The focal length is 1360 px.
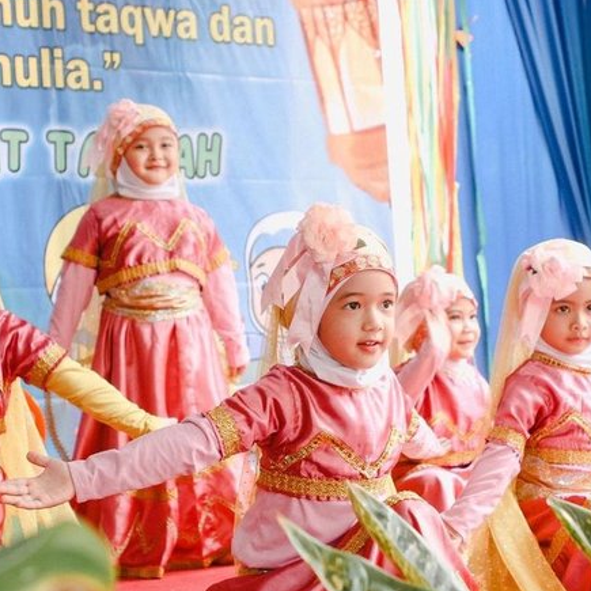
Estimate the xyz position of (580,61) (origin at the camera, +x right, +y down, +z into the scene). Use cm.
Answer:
(138, -113, 658)

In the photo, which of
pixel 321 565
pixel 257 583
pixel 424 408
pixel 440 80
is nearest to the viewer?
pixel 321 565

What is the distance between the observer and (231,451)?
268 centimetres

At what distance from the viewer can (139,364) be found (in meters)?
4.52

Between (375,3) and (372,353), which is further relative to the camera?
(375,3)

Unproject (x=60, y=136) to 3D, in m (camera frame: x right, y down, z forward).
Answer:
(-0.89, -0.60, 5.24)

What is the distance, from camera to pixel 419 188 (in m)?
6.12

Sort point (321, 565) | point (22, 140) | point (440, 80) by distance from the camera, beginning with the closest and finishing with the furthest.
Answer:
point (321, 565) < point (22, 140) < point (440, 80)

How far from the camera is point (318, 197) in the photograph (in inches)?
229

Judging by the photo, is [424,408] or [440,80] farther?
[440,80]

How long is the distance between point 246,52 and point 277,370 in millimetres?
3060

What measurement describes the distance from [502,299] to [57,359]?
354 centimetres

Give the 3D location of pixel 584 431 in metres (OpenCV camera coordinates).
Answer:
(0.69, 0.32, 3.23)

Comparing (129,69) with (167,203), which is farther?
(129,69)

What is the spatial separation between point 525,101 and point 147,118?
2.73m

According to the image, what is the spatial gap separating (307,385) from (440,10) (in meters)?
3.88

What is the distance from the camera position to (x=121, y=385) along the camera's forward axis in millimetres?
4505

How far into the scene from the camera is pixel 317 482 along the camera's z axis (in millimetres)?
2734

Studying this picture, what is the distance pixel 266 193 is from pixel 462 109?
125 centimetres

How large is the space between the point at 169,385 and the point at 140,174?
0.70 meters

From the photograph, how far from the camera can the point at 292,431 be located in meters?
2.74

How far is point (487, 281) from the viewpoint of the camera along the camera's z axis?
21.1ft

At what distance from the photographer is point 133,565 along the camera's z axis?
4.45 m
